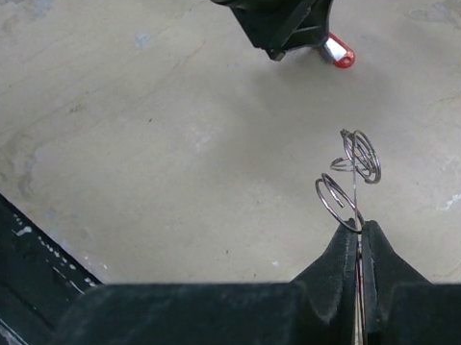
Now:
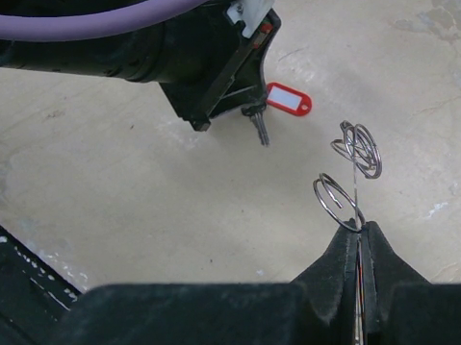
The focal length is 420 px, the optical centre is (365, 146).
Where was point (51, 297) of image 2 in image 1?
[72, 286]
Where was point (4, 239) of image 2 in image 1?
[29, 229]
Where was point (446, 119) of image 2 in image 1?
out of view
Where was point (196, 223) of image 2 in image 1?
[213, 214]
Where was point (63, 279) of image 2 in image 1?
[83, 268]
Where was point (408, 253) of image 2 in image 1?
[426, 244]
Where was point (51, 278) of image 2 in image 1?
[72, 267]
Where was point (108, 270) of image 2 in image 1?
[126, 260]
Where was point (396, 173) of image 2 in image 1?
[412, 164]
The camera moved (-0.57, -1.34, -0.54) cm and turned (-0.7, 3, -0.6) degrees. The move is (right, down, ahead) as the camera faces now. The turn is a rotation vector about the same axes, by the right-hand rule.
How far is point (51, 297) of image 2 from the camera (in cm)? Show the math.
Same point in image 1: (72, 286)
Lens distortion: too large to triangulate
Depth by eye ≈ 32.9 cm
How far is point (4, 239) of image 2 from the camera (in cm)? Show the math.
Same point in image 1: (29, 229)
Lens distortion: too large to triangulate
Depth by eye ≈ 33.7 cm
